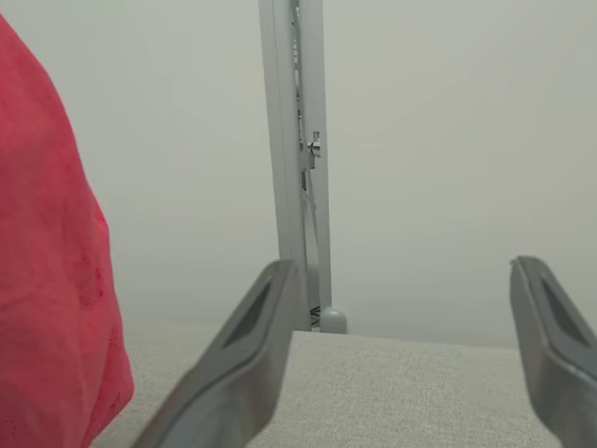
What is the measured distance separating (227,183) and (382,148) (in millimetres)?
225

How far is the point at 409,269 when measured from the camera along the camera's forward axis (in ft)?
2.39

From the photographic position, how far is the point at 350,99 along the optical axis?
67.1cm

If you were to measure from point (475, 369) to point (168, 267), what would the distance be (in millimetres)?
540

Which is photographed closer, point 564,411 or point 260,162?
point 564,411

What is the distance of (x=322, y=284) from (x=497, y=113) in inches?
13.75

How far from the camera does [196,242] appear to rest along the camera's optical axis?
80.8cm

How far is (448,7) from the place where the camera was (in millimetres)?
592

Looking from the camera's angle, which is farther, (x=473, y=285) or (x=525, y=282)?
(x=473, y=285)

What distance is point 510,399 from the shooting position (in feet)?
1.21

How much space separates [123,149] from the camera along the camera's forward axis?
2.588 ft

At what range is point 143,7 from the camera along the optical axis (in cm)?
70.7

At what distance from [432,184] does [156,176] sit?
390mm

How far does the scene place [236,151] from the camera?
0.74 metres

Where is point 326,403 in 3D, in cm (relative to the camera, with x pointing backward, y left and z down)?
(-37.8, -2.1, 12.5)

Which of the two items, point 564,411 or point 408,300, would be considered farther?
point 408,300

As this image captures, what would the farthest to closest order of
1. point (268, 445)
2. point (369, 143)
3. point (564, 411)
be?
point (369, 143), point (268, 445), point (564, 411)

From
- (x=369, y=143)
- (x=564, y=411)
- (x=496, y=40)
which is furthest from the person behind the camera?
(x=369, y=143)

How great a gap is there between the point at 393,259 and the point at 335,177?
14.0 centimetres

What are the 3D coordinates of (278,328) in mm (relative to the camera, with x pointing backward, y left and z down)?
(-94, 3, 18)

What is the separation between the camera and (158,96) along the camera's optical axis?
74.5cm

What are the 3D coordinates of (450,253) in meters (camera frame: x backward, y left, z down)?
(-0.699, -0.207, 0.042)

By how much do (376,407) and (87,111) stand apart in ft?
2.00
